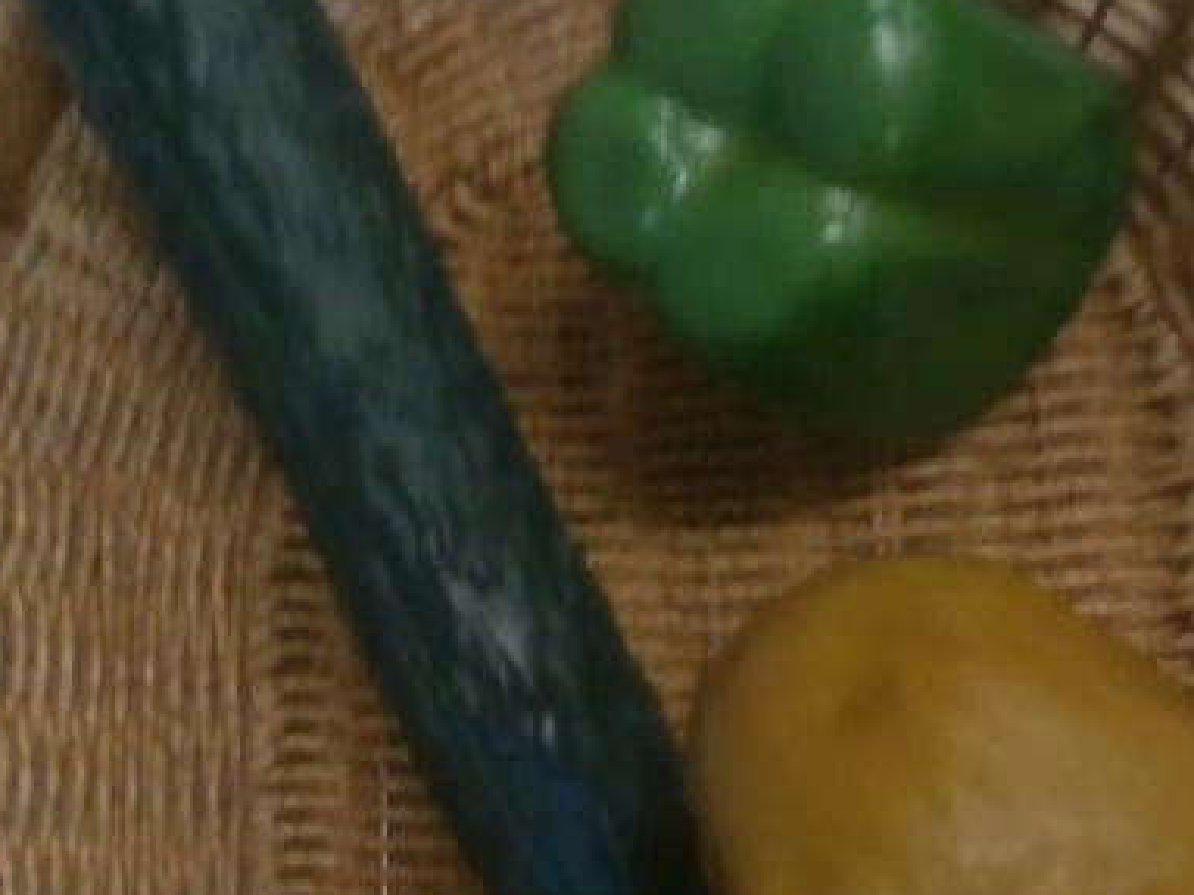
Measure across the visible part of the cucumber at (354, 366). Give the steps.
Physical span: about 3.4 cm
Opposite edges: (254, 417), (464, 312)
Apparent span = sqrt((464 - 254)^2 + (417 - 312)^2) = 235 px
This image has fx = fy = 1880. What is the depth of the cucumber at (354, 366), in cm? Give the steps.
Distance from the camera = focal length * physical span / apparent span = 1880 * 3.4 / 235 = 27.2 cm
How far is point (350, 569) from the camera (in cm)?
26.7
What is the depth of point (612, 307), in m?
0.336
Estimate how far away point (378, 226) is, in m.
0.268
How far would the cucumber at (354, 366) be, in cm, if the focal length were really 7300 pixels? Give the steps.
Distance from the camera = focal length * physical span / apparent span = 7300 * 3.4 / 235 = 105.6 cm
